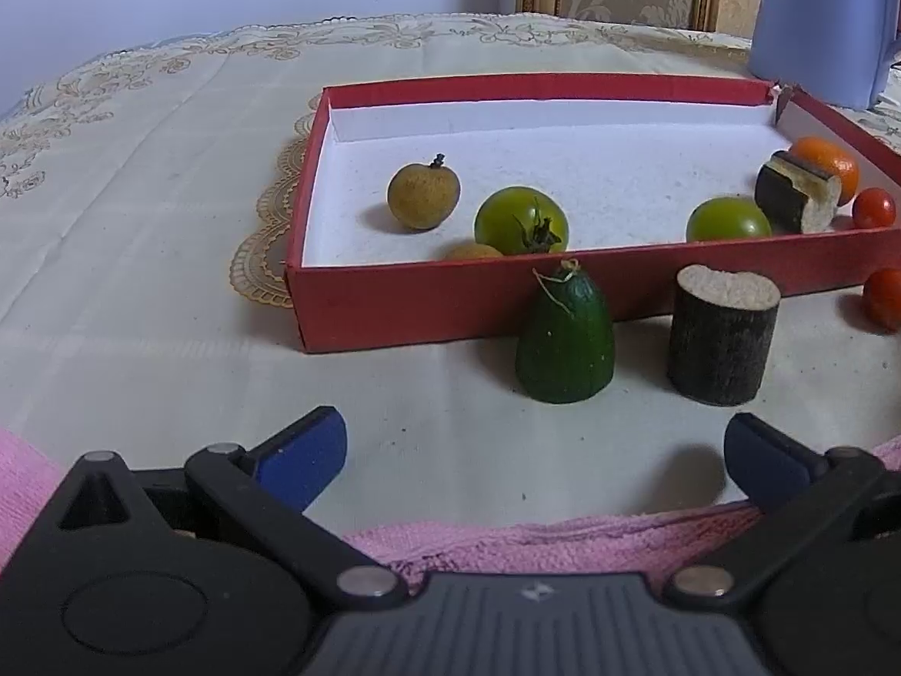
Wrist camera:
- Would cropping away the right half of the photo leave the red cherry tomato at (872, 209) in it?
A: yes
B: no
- B: no
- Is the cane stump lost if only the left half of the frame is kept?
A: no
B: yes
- B: yes
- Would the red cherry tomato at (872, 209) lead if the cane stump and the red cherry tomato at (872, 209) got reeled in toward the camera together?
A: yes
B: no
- B: no
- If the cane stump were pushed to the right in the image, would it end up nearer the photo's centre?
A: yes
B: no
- B: no
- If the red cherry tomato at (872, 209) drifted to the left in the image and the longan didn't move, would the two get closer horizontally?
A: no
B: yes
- B: yes
